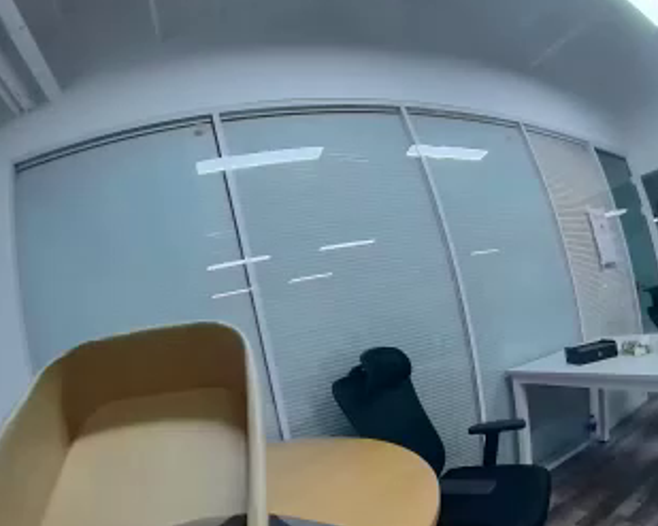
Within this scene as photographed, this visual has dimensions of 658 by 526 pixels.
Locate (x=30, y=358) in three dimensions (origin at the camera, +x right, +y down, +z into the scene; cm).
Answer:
(-128.7, 34.1, 98.9)

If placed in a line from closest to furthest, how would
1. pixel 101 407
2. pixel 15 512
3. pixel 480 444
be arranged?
pixel 15 512 < pixel 101 407 < pixel 480 444

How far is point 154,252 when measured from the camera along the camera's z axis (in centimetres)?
129.7

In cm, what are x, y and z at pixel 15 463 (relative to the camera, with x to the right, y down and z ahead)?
(-14.3, 8.4, 8.4)

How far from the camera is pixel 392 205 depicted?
173.3 cm

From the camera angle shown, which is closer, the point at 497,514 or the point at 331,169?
the point at 497,514

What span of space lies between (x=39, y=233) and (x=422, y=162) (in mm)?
1996

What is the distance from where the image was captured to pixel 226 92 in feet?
5.36

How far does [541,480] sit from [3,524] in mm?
1466

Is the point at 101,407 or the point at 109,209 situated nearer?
the point at 101,407

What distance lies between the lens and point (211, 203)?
143.9 cm

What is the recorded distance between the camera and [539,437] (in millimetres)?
1668

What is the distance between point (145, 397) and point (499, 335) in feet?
6.44

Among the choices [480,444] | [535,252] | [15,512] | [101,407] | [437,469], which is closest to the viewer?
[15,512]

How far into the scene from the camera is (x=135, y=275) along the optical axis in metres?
1.24

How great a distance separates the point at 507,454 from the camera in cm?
160.1

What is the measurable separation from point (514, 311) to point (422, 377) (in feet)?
2.48

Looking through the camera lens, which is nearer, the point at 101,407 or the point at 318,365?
the point at 101,407

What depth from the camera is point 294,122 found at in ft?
5.57

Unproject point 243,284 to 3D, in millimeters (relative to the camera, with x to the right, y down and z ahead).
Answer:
(-368, 85, 1379)

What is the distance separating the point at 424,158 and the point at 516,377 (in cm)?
130.2

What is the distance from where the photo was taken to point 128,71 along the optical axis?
4.949ft

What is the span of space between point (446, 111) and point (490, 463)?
198.6 centimetres
